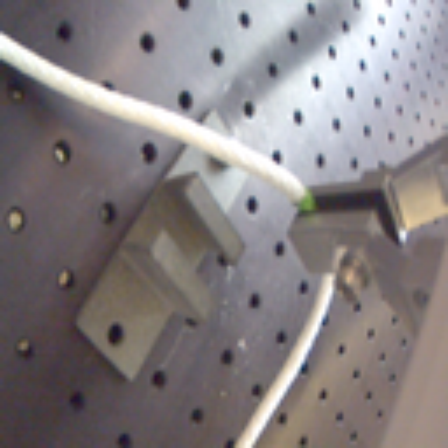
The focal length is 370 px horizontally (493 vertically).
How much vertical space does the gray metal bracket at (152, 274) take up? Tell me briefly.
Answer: The gray metal bracket at (152, 274) stands 29 millimetres high.
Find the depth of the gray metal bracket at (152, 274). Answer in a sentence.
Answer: The camera is separated from the gray metal bracket at (152, 274) by 130 millimetres.
